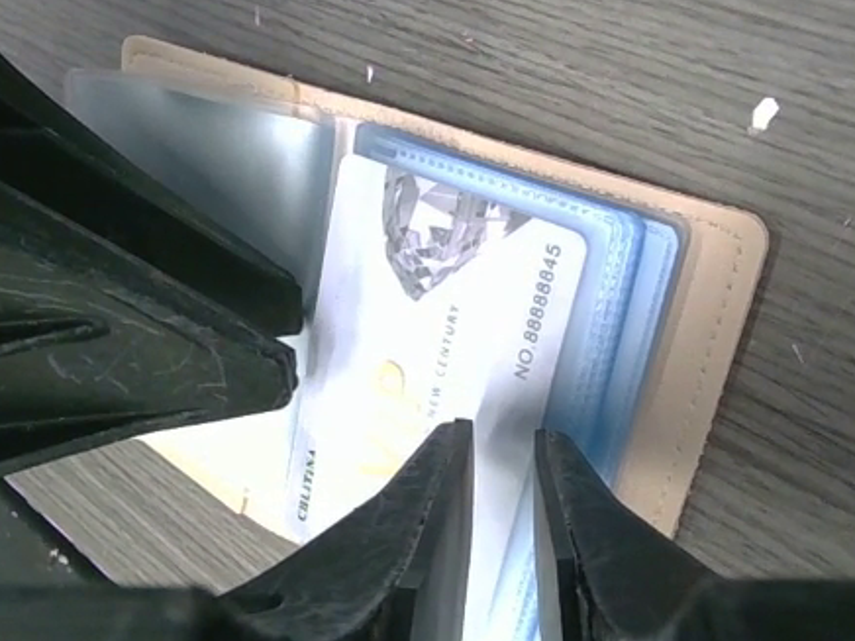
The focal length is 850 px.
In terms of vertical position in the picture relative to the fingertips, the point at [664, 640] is further down.
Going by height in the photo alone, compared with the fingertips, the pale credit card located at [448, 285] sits higher.
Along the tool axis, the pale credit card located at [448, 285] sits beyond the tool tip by 2.9 centimeters.
